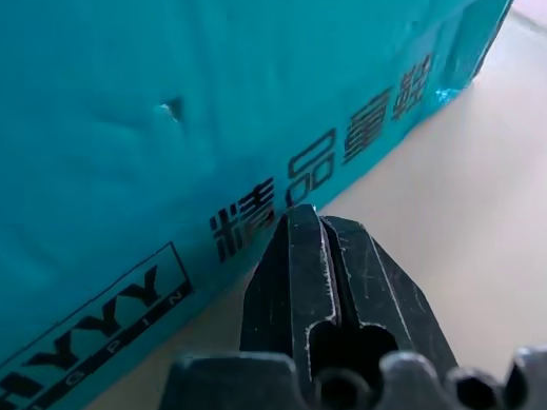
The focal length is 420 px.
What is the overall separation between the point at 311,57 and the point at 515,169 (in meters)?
0.106

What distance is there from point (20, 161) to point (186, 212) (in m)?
0.033

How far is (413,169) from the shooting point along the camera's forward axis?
5.75 inches

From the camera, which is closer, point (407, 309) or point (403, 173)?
point (407, 309)

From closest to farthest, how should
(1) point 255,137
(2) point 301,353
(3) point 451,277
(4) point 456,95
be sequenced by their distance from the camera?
1. (2) point 301,353
2. (1) point 255,137
3. (3) point 451,277
4. (4) point 456,95

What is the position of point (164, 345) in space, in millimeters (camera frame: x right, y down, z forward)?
(-28, 36, 107)

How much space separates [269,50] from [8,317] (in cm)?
6.0

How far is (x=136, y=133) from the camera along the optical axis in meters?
0.061

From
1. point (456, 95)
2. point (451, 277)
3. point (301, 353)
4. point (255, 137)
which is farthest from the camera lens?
point (456, 95)

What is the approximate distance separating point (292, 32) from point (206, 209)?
0.038 metres

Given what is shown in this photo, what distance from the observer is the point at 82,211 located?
0.063 metres

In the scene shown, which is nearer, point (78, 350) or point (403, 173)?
point (78, 350)

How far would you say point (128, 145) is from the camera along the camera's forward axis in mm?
61

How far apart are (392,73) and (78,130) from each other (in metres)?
0.079

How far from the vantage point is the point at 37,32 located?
49 mm

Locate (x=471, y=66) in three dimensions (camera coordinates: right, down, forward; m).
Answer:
(0.074, -0.052, 0.153)

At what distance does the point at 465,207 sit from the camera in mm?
134

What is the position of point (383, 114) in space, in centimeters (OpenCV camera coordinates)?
(3.3, -2.7, 12.3)

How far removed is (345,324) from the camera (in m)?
0.064

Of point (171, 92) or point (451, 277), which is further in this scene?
point (451, 277)

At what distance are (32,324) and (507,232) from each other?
0.421 feet

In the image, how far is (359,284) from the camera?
0.223 ft

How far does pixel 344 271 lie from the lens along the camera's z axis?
0.071 meters
